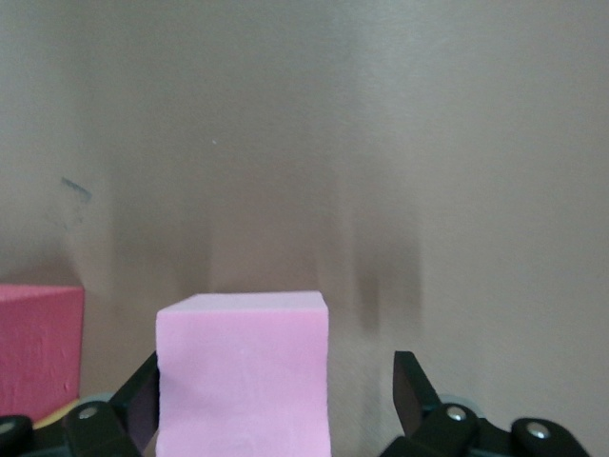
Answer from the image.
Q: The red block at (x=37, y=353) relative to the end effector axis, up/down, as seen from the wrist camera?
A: 7 mm up.
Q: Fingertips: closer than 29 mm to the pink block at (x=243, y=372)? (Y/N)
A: N.
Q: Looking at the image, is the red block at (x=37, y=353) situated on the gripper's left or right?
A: Left.
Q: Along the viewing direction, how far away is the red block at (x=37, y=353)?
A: 167 mm.
